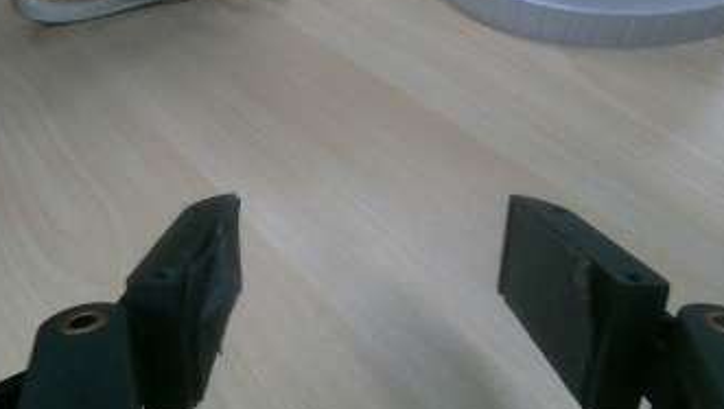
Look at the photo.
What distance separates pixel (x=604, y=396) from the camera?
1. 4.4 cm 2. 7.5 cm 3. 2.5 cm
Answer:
2
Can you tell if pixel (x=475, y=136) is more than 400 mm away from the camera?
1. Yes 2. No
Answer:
2
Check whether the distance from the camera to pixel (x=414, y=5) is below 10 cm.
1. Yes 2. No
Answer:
2
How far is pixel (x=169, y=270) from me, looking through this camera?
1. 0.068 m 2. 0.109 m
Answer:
1
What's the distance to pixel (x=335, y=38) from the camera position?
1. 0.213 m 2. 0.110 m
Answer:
1
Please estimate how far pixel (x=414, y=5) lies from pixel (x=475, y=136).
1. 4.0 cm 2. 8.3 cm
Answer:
2
